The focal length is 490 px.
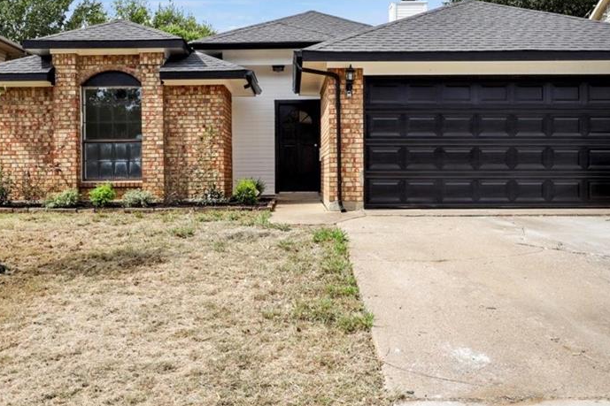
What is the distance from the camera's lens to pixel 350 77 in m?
8.44

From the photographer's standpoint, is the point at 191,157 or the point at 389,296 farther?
the point at 191,157

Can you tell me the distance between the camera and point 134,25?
1007cm

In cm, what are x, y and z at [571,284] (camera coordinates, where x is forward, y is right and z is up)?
(450, 240, -73)

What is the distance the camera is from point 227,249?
5752mm

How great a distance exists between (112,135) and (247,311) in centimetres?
719

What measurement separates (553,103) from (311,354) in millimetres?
7551

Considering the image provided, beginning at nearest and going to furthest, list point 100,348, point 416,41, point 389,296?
point 100,348, point 389,296, point 416,41

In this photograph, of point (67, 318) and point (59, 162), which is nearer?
point (67, 318)

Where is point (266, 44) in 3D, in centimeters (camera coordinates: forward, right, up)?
(1214, -98, 398)

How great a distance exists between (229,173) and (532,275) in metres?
7.21

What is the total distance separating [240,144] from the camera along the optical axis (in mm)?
12302

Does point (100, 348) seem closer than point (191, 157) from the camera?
Yes

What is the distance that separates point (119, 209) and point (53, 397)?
271 inches

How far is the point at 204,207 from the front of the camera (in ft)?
29.9

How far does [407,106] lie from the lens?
8.66m

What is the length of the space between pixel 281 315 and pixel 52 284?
2.29m

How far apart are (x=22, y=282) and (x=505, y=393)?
164 inches

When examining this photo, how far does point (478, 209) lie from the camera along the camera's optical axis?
8742 millimetres

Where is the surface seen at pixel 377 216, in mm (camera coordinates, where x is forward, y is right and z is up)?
(8204, 1204, -211)

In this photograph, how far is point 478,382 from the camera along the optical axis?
2774 millimetres

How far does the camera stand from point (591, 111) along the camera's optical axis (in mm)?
8619

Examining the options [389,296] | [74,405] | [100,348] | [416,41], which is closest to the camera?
[74,405]
